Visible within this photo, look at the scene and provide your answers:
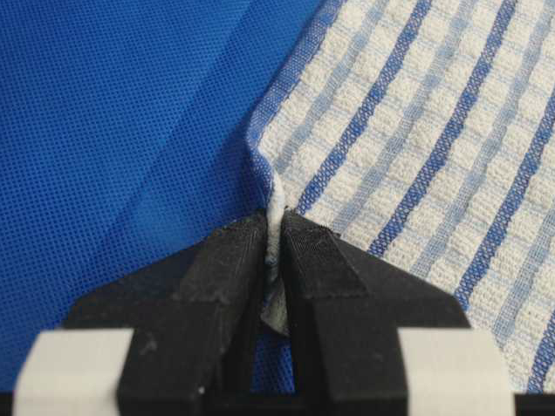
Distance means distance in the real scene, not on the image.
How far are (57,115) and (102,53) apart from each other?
0.074 ft

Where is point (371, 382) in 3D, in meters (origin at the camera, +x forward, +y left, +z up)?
(0.071, -0.012, -0.022)

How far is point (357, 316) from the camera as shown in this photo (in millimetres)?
85

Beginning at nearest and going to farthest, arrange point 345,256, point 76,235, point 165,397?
1. point 165,397
2. point 345,256
3. point 76,235

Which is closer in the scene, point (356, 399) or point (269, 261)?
point (356, 399)

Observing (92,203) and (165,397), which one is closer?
(165,397)

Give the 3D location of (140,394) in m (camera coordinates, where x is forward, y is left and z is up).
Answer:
(0.069, 0.017, -0.023)

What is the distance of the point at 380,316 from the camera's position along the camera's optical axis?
0.085m

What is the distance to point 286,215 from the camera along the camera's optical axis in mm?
152

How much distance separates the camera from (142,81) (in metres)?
0.163

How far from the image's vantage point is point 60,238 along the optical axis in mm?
156

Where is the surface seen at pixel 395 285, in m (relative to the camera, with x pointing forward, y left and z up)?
(0.098, -0.021, -0.014)

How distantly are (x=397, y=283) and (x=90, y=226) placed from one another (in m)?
0.094

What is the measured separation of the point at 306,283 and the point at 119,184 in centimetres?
8.2

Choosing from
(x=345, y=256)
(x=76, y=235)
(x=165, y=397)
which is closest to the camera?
(x=165, y=397)

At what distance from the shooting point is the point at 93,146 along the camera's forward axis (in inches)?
6.30

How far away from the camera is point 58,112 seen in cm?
16.1

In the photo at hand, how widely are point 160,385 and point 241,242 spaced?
5.4 cm

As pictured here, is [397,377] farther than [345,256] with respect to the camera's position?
No

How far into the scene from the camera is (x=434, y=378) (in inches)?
2.79

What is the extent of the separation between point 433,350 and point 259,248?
68mm

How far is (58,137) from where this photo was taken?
160mm

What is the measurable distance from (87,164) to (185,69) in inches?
1.58
